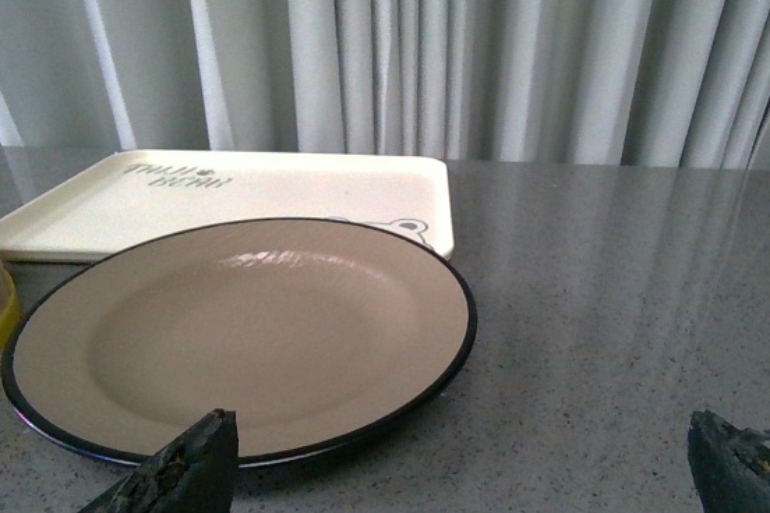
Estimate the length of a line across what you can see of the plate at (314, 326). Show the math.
Physical size ≈ 21.0 cm
Edges: (3, 370), (474, 318)
Size in the image = sqrt((474 - 3)^2 + (370 - 318)^2) = 474 px
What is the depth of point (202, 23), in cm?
61.1
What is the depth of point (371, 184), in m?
0.597
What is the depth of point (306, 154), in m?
0.644
